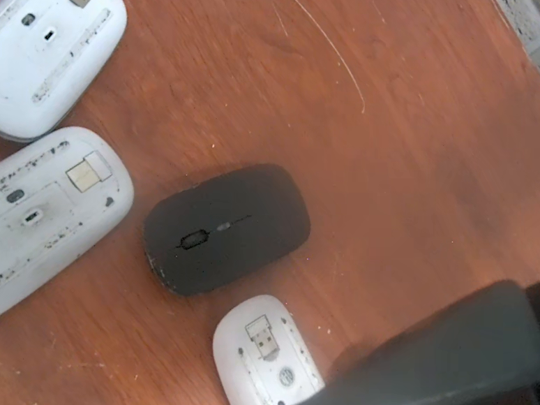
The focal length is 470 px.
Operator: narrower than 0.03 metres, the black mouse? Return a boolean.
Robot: false
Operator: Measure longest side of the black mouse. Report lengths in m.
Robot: 0.107 metres
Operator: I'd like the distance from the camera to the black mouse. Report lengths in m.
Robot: 0.287 metres
